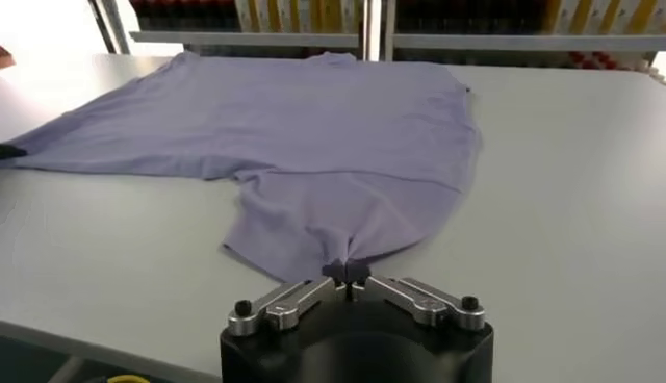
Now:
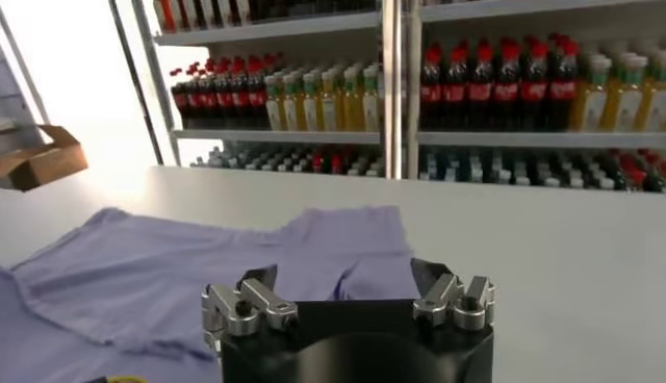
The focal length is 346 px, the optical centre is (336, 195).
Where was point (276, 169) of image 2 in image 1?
hidden
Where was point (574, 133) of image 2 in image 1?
[547, 36]
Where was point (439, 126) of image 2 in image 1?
[417, 28]
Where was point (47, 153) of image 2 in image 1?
out of view
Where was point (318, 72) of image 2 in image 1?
out of view
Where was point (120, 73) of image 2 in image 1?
out of view
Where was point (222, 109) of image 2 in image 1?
[185, 8]
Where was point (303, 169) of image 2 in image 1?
hidden
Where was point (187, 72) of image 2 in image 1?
out of view
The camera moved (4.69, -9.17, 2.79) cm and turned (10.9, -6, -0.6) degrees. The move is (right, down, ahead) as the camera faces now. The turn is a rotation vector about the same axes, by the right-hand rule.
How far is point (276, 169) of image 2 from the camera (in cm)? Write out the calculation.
Match in image 1: hidden, so can't triangulate
Estimated depth ~ 141.1 cm
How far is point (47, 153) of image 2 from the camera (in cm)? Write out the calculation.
Match in image 1: out of view, so can't triangulate
Estimated depth ~ 240.5 cm
